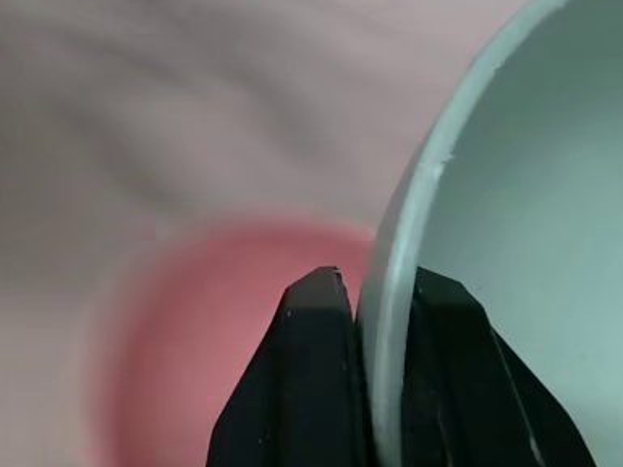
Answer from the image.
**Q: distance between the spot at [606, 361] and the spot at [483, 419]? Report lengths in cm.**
7.5 centimeters.

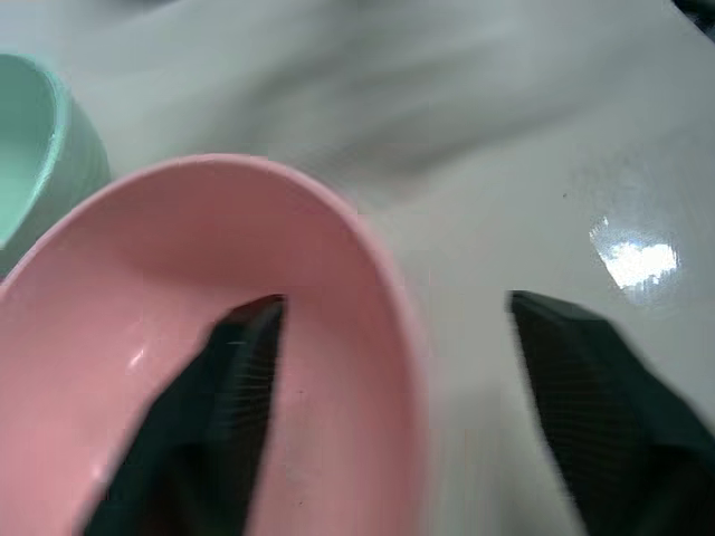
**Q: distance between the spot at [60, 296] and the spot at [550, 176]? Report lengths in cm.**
18.2 centimeters.

